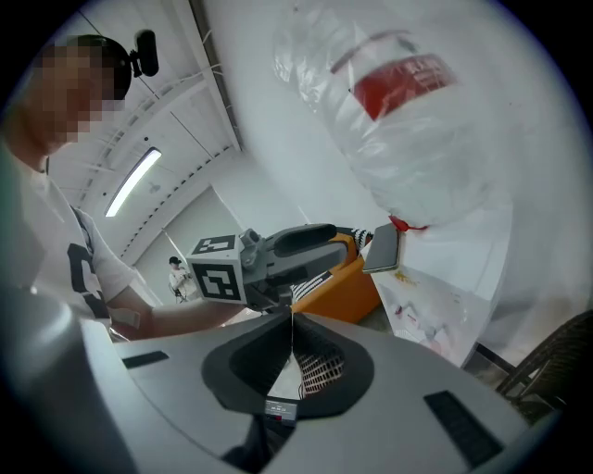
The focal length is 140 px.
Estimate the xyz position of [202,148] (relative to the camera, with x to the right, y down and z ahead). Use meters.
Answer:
(-1.783, -1.818, 2.123)

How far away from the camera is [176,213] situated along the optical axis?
9.000ft

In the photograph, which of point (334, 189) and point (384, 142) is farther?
point (334, 189)

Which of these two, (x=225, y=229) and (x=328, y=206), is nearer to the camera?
(x=328, y=206)

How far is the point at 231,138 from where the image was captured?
7.202 feet

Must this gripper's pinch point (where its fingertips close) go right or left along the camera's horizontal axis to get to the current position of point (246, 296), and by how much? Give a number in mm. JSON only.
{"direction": "left", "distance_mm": 49}

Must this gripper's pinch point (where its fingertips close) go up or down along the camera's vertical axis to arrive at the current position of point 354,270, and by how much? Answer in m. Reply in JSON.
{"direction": "down", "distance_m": 0.118}

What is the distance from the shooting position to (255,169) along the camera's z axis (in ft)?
9.417

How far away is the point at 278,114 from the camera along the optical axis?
2.738ft

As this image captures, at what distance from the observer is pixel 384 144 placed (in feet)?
0.496

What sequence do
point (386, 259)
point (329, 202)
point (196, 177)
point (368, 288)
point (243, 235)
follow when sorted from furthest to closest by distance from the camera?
point (196, 177) > point (329, 202) > point (368, 288) > point (386, 259) > point (243, 235)

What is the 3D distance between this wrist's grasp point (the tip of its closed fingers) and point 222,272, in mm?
78

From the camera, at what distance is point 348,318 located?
85.3 centimetres

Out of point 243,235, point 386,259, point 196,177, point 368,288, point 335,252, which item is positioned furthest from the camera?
point 196,177

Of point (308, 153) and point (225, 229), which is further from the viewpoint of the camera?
point (225, 229)

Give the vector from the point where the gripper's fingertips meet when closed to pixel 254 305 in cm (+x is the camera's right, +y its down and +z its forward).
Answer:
(-4.4, 2.7, 5.7)

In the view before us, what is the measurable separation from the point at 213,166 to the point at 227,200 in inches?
35.63

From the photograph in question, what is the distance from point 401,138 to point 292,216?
2901 millimetres

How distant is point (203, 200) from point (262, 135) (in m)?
2.346

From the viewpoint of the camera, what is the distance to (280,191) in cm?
248.3

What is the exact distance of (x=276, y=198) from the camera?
2987 mm

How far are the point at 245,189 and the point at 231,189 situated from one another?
32.4 centimetres

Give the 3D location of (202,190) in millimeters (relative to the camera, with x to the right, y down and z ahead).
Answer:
(-2123, -1204, 2783)

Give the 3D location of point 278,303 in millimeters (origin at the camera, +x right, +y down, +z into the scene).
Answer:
(-21, 78, 172)

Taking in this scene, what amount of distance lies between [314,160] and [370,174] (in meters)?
0.831

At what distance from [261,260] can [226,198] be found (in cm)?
326.4

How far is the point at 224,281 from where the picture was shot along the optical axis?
0.464ft
